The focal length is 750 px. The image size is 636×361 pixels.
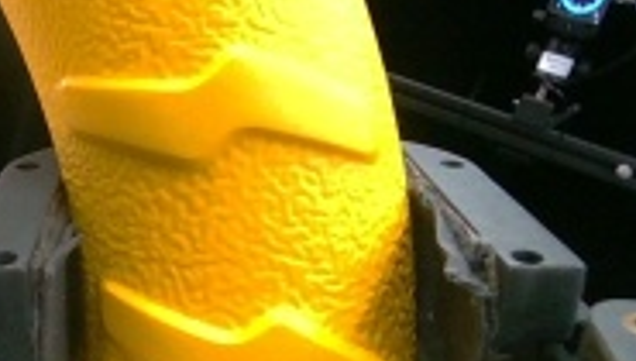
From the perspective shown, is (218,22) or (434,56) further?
(434,56)

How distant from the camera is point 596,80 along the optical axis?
1152mm

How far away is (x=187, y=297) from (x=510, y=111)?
1.119 meters

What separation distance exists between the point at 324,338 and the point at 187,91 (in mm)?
32

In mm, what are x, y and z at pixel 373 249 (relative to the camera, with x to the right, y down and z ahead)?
(6, 8, 90)

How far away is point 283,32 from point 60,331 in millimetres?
42

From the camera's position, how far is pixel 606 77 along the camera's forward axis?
3.768ft

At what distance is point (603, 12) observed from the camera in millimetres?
1096

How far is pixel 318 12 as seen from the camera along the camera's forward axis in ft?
0.280

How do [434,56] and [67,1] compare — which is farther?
[434,56]

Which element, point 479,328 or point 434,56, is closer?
point 479,328

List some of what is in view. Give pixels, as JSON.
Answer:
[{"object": "ring", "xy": [232, 218]}]

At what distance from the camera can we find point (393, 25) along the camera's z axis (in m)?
1.194

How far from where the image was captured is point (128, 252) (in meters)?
0.083

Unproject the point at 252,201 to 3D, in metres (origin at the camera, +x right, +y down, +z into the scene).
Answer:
(-0.007, 0.002, 0.083)

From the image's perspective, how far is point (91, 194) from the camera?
8.5cm

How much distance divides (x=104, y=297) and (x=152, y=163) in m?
0.017

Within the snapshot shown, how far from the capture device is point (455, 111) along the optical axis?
3.782 ft
